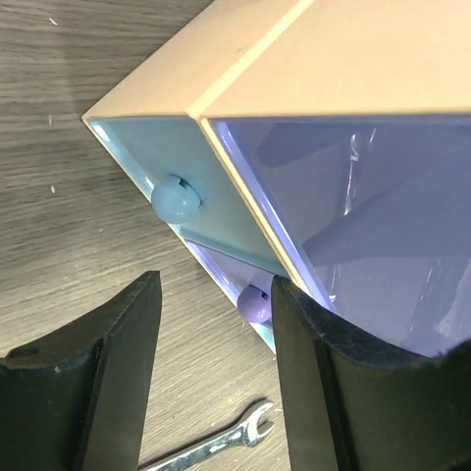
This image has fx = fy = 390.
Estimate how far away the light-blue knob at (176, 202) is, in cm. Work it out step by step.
True size: about 1.9 cm
Endpoints: (157, 183), (193, 219)
Size in pixels = sqrt((193 - 157)^2 + (219 - 183)^2) = 51 px
Depth = focal length * true size / size in pixels = 390 * 1.9 / 51 = 14.5 cm
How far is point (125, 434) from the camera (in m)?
0.093
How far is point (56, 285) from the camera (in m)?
0.166
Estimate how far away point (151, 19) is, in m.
0.167
